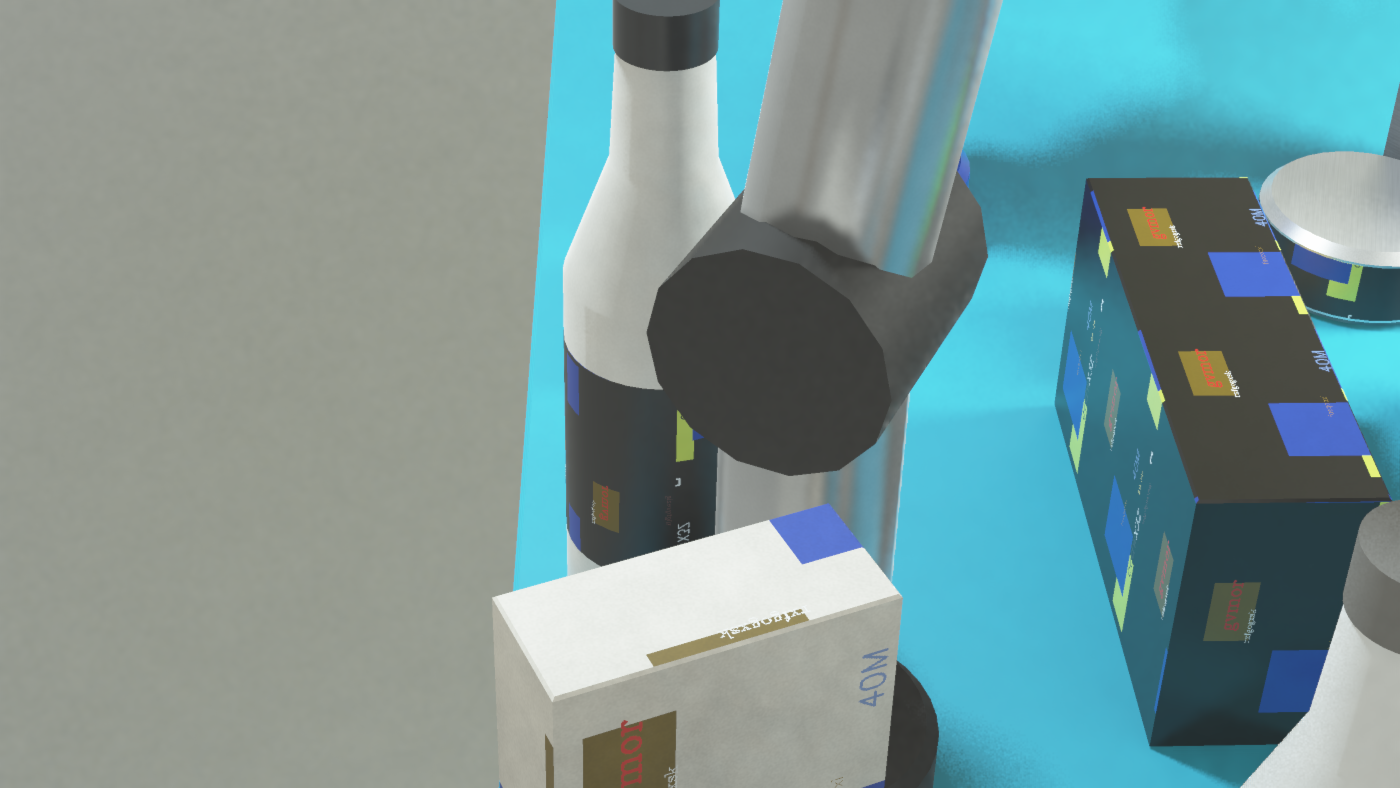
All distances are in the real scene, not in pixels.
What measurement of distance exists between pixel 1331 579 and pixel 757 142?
247mm

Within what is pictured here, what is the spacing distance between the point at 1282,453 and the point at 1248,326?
67 millimetres

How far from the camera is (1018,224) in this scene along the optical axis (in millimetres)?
991

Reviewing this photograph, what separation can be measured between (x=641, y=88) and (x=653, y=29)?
0.020 metres

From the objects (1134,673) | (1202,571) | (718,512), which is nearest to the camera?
(718,512)

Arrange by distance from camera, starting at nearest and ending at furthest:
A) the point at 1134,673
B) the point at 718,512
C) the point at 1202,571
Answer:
the point at 718,512
the point at 1202,571
the point at 1134,673

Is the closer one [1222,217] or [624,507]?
[624,507]

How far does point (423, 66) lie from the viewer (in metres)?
2.947

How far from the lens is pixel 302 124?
282.5cm

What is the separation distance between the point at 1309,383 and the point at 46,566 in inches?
64.93

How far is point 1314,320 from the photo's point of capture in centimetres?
93.8

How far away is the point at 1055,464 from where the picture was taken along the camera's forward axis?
0.859 metres

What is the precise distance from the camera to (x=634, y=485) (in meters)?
0.720

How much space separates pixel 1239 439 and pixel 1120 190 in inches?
5.64

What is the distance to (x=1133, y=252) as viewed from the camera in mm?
789

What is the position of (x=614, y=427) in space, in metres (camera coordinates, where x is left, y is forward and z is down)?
(0.026, 0.709, 0.010)

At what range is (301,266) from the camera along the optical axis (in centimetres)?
257.7

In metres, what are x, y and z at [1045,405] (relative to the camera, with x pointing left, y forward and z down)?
(-0.131, 0.888, 0.004)

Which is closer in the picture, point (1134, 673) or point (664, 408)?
point (664, 408)

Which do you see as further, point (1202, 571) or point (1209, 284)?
point (1209, 284)

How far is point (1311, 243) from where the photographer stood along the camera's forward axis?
0.923 metres

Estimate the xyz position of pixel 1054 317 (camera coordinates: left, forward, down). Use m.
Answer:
(-0.142, 0.935, -0.031)

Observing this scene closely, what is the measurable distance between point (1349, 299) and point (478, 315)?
1.659m
